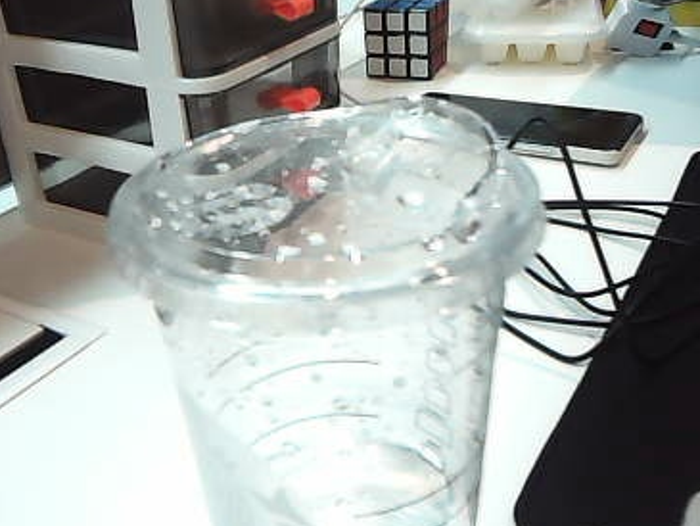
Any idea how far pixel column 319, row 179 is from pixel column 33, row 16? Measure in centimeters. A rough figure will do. approx. 31 centimeters
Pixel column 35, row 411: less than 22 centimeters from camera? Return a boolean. false
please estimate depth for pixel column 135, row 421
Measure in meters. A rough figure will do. approx. 0.35 meters
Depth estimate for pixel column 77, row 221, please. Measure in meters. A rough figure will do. approx. 0.49 meters
